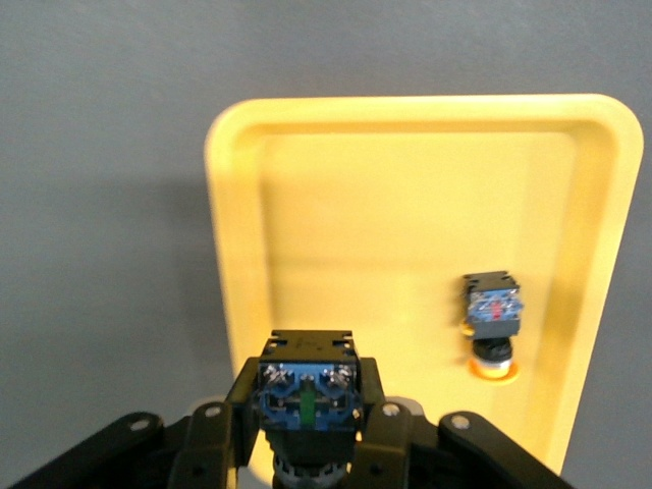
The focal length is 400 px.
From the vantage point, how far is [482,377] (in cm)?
29.3

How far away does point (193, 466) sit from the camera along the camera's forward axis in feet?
0.28

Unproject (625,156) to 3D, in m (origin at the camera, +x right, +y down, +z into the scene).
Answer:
(0.175, -0.053, 0.231)

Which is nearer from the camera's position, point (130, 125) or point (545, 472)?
point (545, 472)

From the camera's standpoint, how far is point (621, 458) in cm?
34.7

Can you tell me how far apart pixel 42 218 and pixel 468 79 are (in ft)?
1.10

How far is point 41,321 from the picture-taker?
34.9 cm

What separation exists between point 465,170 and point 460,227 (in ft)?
0.13

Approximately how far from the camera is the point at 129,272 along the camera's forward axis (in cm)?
32.4

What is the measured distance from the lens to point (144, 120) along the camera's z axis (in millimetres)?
279

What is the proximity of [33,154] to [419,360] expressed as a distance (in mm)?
342

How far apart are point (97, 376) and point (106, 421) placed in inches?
2.14

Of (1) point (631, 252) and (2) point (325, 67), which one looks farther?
(1) point (631, 252)

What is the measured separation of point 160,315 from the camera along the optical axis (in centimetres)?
33.6

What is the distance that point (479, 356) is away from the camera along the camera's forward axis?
289 millimetres

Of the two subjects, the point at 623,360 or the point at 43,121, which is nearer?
the point at 43,121

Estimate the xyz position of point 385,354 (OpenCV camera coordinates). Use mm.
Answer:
(47, 89, 326)

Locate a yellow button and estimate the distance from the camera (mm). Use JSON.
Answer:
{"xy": [307, 392], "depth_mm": 131}
